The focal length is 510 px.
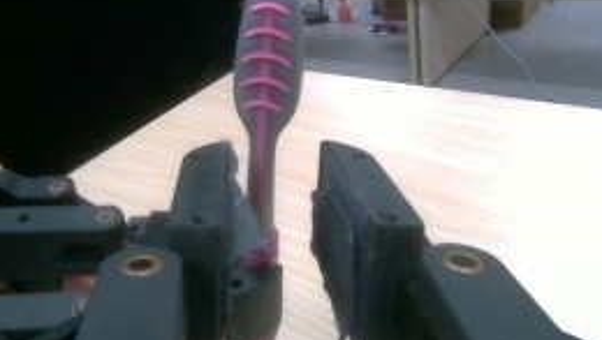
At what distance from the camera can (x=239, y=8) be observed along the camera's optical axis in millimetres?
1500

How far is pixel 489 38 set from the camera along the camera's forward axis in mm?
2080

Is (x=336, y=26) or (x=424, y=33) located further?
(x=336, y=26)

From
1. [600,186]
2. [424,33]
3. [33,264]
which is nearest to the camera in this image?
[33,264]

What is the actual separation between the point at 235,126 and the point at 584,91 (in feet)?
4.894

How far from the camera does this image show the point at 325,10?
2663mm

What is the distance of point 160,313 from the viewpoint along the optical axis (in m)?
0.059

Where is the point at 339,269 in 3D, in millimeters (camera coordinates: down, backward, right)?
(17, -87, 6)

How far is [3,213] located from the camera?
13.3cm

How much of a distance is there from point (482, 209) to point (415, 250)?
0.303 m

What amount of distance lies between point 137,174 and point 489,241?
0.997 feet

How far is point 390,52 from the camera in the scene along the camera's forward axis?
2.158 metres

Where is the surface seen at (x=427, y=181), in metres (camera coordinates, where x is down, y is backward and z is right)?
(0.008, -0.394, 0.092)

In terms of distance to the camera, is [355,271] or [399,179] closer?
[355,271]

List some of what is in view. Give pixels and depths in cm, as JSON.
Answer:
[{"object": "counter", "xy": [549, 186], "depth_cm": 37.0}, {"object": "upright toothbrush", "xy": [267, 91], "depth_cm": 9.6}]

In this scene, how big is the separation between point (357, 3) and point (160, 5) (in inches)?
60.12

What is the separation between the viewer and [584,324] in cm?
28.0

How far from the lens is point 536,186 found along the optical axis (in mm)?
371
